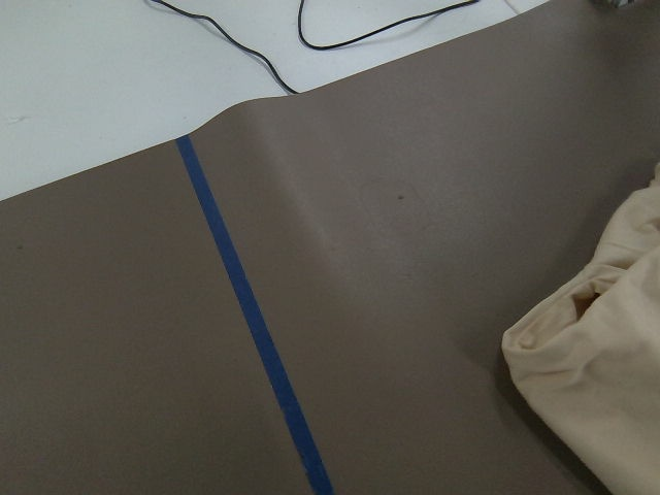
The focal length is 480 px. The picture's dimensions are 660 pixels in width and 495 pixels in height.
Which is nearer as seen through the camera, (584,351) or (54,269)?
(584,351)

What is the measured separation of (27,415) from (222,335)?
11.5 centimetres

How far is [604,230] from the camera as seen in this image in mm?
303

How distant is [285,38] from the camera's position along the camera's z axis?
55.3 centimetres

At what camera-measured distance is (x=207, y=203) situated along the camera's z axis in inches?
12.83

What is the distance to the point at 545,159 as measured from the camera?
0.34 meters

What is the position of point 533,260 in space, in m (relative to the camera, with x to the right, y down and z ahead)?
(0.127, 0.006, 0.301)

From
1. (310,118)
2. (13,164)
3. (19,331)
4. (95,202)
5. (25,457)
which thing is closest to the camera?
(25,457)

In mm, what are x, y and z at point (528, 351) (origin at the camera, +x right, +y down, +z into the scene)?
(108, 55, 262)

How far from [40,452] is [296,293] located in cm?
16.3

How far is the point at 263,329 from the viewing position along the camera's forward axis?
0.935 feet

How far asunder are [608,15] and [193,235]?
38.3cm

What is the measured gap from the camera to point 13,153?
48.4cm

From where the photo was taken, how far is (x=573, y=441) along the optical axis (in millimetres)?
250

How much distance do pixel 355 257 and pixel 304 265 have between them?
33 millimetres

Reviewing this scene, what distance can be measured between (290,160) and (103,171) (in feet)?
0.44

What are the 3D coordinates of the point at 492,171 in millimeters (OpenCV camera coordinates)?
(112, -54, 332)

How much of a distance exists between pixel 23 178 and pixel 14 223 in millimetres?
178

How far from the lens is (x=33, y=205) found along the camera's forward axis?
1.080 feet

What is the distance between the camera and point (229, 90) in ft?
1.70

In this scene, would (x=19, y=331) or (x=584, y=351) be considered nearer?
(x=584, y=351)

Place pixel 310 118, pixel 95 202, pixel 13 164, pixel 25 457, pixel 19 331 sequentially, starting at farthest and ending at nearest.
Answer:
pixel 13 164 > pixel 310 118 > pixel 95 202 > pixel 19 331 > pixel 25 457

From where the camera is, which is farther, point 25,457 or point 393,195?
point 393,195
